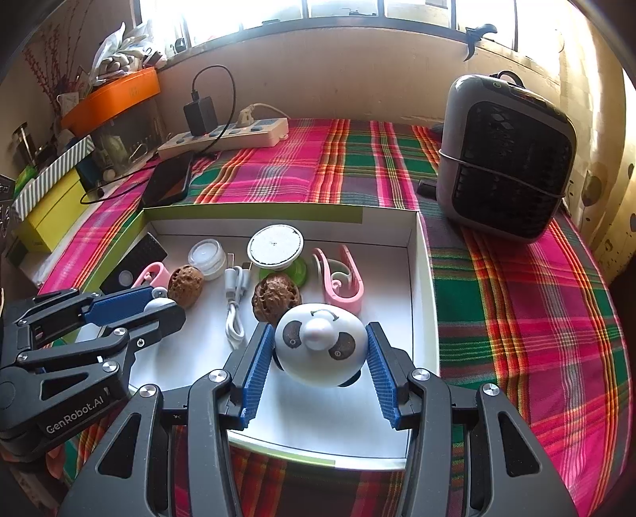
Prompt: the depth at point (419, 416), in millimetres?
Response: 62 millimetres

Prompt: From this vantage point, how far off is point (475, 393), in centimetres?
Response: 6.7 centimetres

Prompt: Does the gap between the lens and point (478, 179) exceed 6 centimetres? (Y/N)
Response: Y

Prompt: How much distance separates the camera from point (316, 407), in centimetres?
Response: 11.1 centimetres

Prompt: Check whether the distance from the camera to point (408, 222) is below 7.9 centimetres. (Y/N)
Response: N

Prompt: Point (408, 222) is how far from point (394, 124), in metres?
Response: 0.328 metres

